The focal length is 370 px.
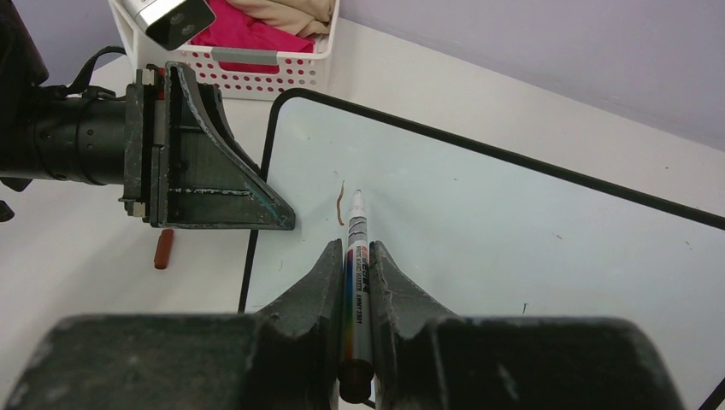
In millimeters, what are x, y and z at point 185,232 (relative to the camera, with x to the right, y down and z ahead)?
(-184, 28, 387)

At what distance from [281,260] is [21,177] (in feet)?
0.571

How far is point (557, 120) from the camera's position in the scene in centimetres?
52.9

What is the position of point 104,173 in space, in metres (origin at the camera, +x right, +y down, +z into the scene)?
(-0.161, -0.020, 0.231)

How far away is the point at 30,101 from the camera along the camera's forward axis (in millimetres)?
219

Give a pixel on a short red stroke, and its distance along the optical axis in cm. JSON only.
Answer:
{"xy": [338, 201], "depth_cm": 24.6}

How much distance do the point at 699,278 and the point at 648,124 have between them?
472 mm

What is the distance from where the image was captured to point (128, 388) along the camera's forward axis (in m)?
0.031

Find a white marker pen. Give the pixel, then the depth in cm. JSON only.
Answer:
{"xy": [356, 224], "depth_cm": 17.1}

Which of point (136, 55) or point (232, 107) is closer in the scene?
point (136, 55)

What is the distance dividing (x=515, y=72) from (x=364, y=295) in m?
0.592

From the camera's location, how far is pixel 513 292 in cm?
21.7

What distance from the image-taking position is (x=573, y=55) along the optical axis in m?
0.535

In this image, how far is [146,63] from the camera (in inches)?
9.04

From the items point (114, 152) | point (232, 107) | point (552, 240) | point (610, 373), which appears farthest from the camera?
point (232, 107)

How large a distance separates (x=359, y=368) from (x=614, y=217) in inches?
6.49

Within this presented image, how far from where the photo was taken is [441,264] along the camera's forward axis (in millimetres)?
230

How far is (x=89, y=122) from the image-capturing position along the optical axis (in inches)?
8.76

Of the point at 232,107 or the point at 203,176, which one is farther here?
the point at 232,107
